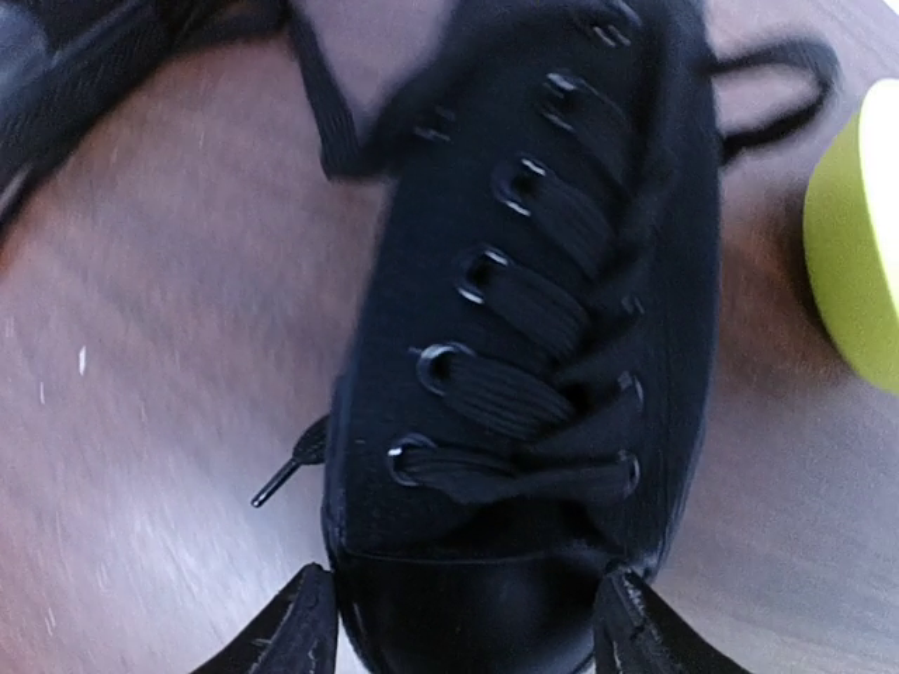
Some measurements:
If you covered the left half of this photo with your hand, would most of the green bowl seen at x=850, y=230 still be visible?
Yes
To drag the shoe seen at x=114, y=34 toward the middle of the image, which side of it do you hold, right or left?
Right
